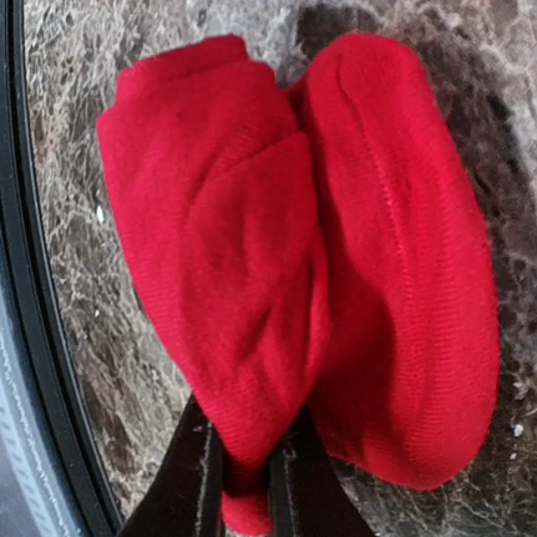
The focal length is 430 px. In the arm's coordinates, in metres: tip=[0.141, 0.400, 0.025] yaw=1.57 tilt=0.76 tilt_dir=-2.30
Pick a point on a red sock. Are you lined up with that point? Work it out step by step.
Red sock: at (293, 258)
Spot straight below the gripper: (288, 371)
Gap right in the picture ≈ 0.014 m
Gap up in the picture ≈ 0.031 m
Picture right, in the arm's axes = (cos(yaw), sin(yaw)) = (cos(1.57), sin(1.57)) = (0.001, 1.000)
Picture up, in the arm's axes = (-sin(yaw), cos(yaw)) = (-1.000, 0.001)
Move = gap right × picture right + gap up × picture up = 0.014 × (0.001, 1.000) + 0.031 × (-1.000, 0.001) = (-0.031, 0.014) m
New position = tip + move = (0.141, 0.400) + (-0.031, 0.014) = (0.110, 0.414) m
Length of the move = √((-0.031)² + 0.014²) = 0.034 m
Lined up (within 0.02 m)? 0.034 ≥ 0.02, so no
